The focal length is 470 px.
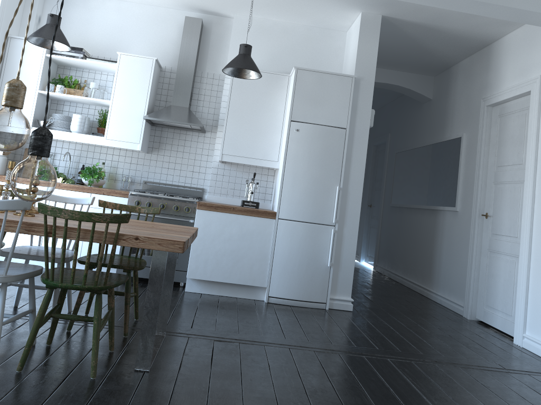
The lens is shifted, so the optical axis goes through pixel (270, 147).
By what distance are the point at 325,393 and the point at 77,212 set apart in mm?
1617

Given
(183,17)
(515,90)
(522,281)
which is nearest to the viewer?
(522,281)

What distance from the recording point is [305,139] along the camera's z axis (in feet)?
15.4

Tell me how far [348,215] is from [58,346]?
292cm

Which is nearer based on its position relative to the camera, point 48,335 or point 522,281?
point 48,335

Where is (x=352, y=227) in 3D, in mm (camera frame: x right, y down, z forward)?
(830, 814, 4730)

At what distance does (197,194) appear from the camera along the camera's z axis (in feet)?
17.6

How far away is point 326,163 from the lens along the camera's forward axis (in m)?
4.68

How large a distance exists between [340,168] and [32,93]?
3361 millimetres

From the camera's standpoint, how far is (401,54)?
6104mm

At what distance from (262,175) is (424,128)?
2969 mm

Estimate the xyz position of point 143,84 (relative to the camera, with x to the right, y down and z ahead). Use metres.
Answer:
(-1.38, -0.69, 5.09)

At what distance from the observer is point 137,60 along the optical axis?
511cm

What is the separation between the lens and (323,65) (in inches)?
218

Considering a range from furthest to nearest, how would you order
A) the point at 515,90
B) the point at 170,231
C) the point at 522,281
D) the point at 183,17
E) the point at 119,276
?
the point at 183,17 → the point at 515,90 → the point at 522,281 → the point at 170,231 → the point at 119,276

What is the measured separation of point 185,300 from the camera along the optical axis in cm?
418

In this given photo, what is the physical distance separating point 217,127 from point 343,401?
3580 mm

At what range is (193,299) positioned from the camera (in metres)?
4.24

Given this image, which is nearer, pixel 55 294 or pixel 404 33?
pixel 55 294

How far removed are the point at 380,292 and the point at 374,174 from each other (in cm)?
366

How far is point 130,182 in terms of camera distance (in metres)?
5.27

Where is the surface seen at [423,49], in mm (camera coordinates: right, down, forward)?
(1927, -1224, 5843)

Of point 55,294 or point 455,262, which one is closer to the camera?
point 55,294
